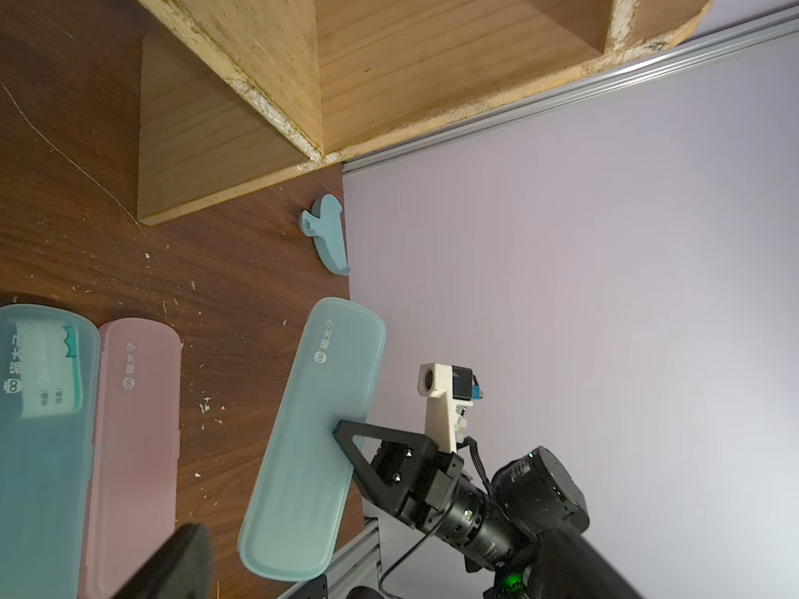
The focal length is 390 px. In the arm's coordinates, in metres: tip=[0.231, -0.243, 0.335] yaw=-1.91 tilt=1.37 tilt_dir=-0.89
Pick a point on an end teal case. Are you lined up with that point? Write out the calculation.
End teal case: pixel (10, 556)
Where the gripper would land if it went straight down: left of the picture
Gap right in the picture ≈ 0.088 m
Gap up in the picture ≈ -0.005 m
Picture right, in the arm's axes = (cos(yaw), sin(yaw)) = (cos(-1.91), sin(-1.91)) = (-0.333, -0.943)
Picture up, in the arm's axes = (-sin(yaw), cos(yaw)) = (0.943, -0.333)
Move = gap right · picture right + gap up · picture up = 0.088 · (-0.333, -0.943) + (-0.005) · (0.943, -0.333) = (-0.034, -0.081) m
Target = tip + move = (0.231, -0.243) + (-0.034, -0.081) = (0.197, -0.324) m
Length of the move = √((-0.034)² + (-0.081)²) = 0.088 m
Lined up (within 0.02 m)? 0.088 ≥ 0.02, so no
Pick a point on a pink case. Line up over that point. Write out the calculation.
Pink case: pixel (130, 510)
Where the gripper would land if it went straight down: left of the picture
Gap right in the picture ≈ 0.166 m
Gap up in the picture ≈ 0.027 m
Picture right, in the arm's axes = (cos(yaw), sin(yaw)) = (cos(-1.91), sin(-1.91)) = (-0.333, -0.943)
Picture up, in the arm's axes = (-sin(yaw), cos(yaw)) = (0.943, -0.333)
Move = gap right · picture right + gap up · picture up = 0.166 · (-0.333, -0.943) + 0.027 · (0.943, -0.333) = (-0.030, -0.166) m
Target = tip + move = (0.231, -0.243) + (-0.030, -0.166) = (0.201, -0.409) m
Length of the move = √((-0.030)² + (-0.166)²) = 0.169 m
Lined up before moving (within 0.02 m)? 0.169 ≥ 0.02, so no
